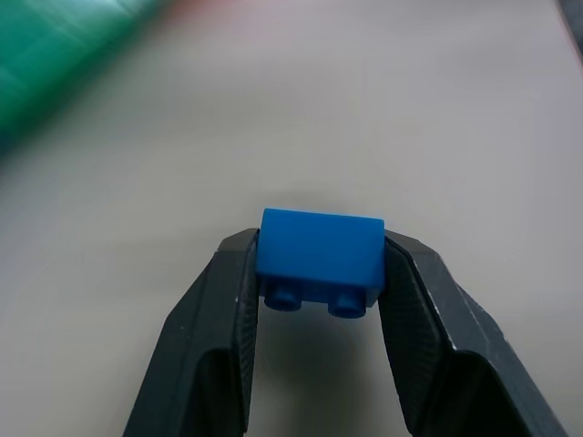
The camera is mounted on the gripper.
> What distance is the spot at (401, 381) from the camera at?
7.3 centimetres
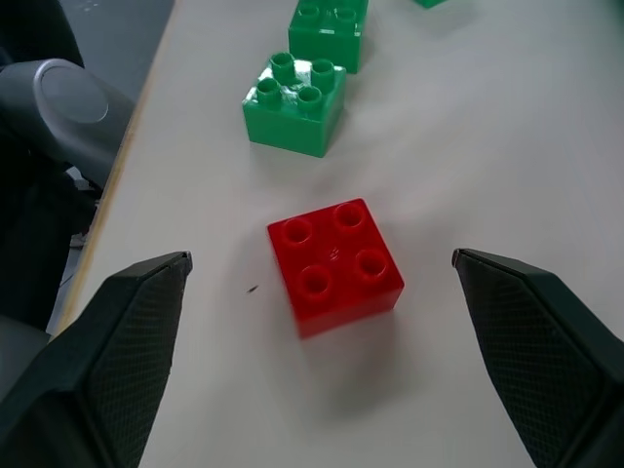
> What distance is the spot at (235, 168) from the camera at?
15.3 centimetres
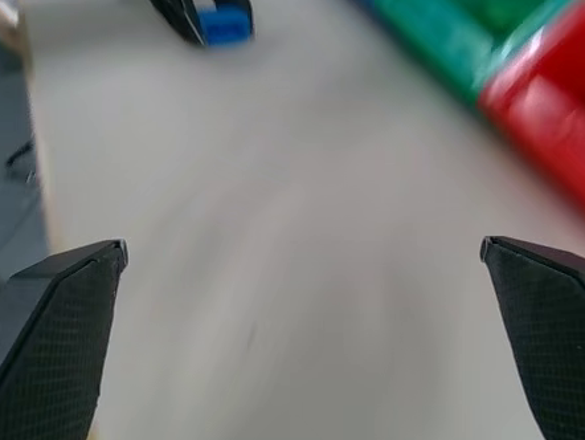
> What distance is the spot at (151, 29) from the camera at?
34.4 centimetres
